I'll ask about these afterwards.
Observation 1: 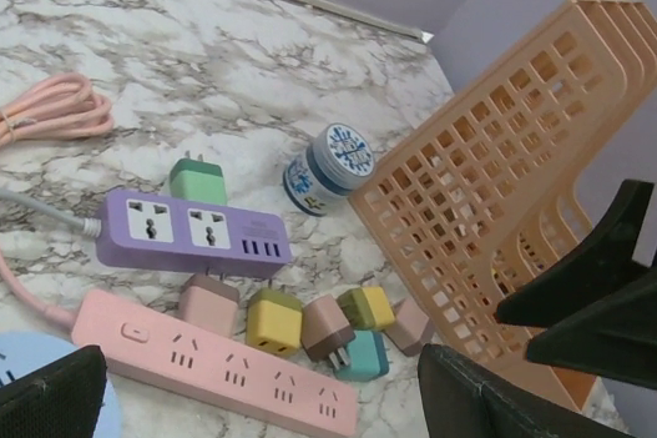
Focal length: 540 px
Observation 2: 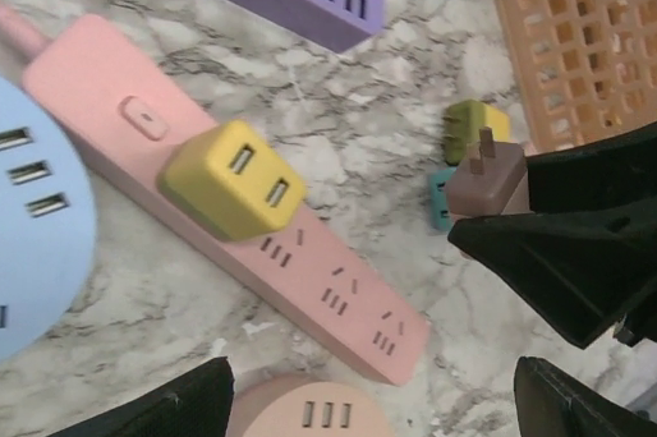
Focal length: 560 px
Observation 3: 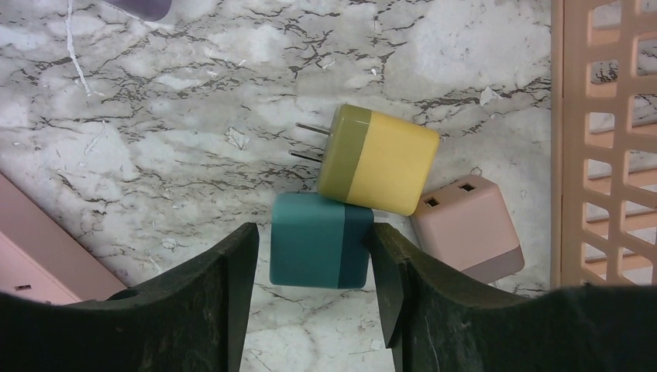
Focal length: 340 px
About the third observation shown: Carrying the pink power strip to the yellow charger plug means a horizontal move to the right in the frame.
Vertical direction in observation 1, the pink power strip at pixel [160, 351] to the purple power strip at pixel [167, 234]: up.
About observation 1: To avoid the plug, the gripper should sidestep right.
